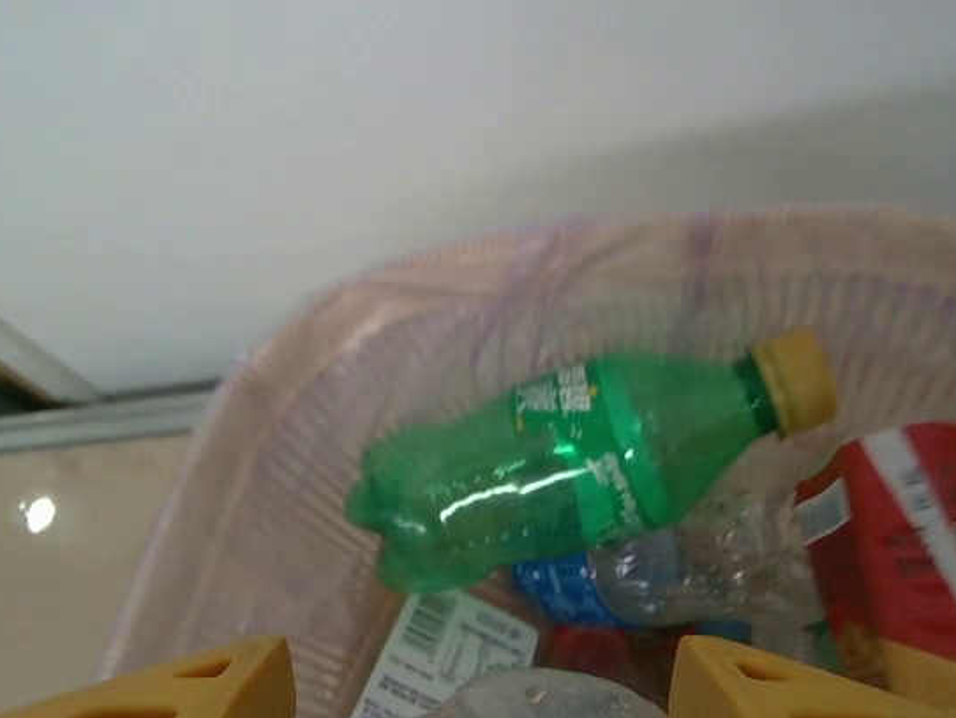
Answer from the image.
Prompt: longest dimension the yellow-capped green bottle @ (574, 466)
(Unit: millimeters)
Response: I'd put the yellow-capped green bottle @ (574, 466) at 161mm.

Prompt: How wide do my fingers need to spread to hold the yellow-capped green bottle @ (574, 466)? (Unit: millimeters)
Response: Around 57mm, I'd say.

Prompt: So how far away from us is the yellow-capped green bottle @ (574, 466) in this picture? (Unit: millimeters)
Response: 208mm.

Prompt: Compute the depth of the red package @ (933, 530) in camera coordinates. (Unit: millimeters)
Response: Roughly 155mm.

